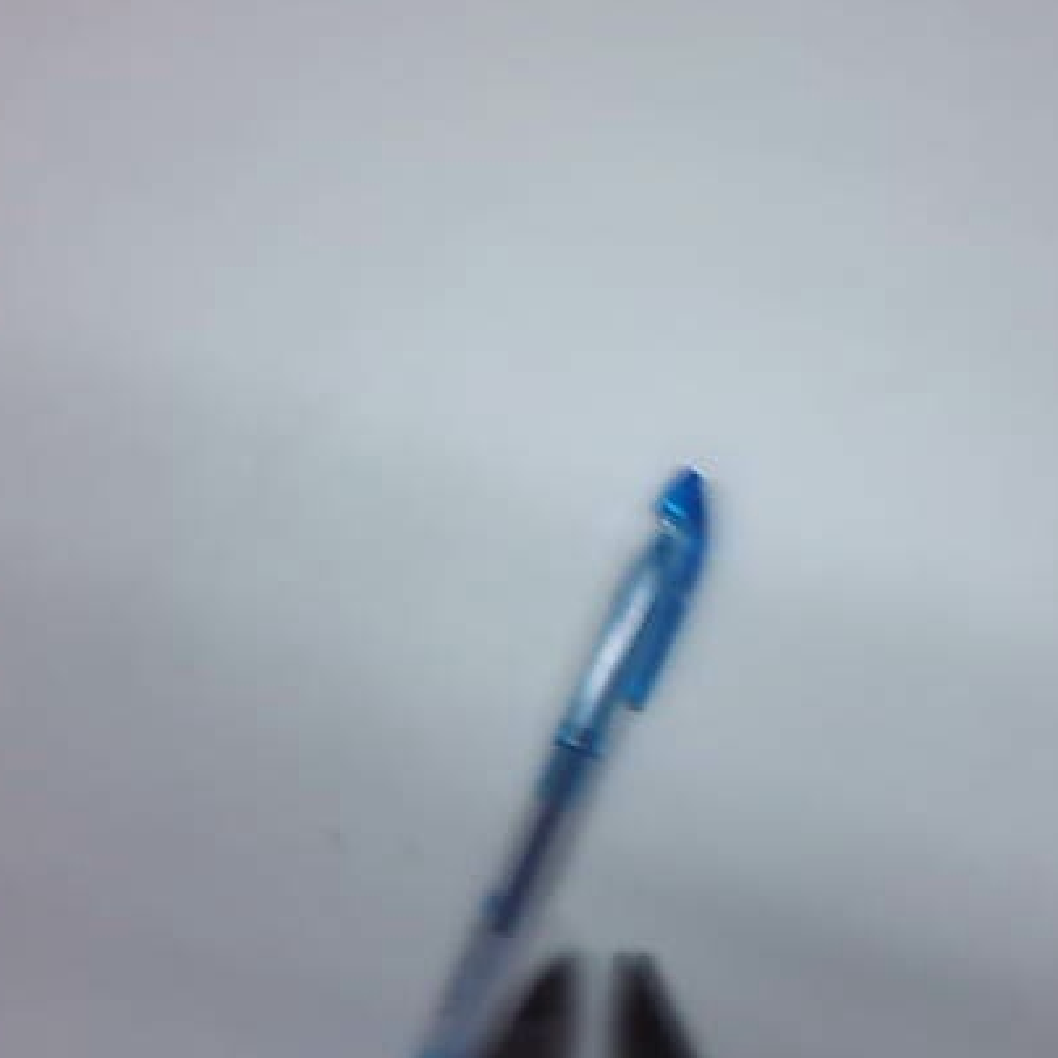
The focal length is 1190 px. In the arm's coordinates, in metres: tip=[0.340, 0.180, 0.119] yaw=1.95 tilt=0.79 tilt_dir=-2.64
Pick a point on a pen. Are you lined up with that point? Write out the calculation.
Pen: pixel (642, 621)
Spot straight below the gripper: (751, 865)
Offset right in the picture ≈ -0.025 m
Offset up in the picture ≈ 0.052 m
Picture right, in the arm's axes = (cos(yaw), sin(yaw)) = (cos(1.95), sin(1.95)) = (-0.370, 0.929)
Picture up, in the arm's axes = (-sin(yaw), cos(yaw)) = (-0.929, -0.370)
Move = offset right · picture right + offset up · picture up = -0.025 · (-0.370, 0.929) + 0.052 · (-0.929, -0.370) = (-0.039, -0.042) m
New position = tip + move = (0.340, 0.180) + (-0.039, -0.042) = (0.301, 0.138) m
Length of the move = √((-0.039)² + (-0.042)²) = 0.057 m
Lined up (within 0.02 m)? 0.057 ≥ 0.02, so no
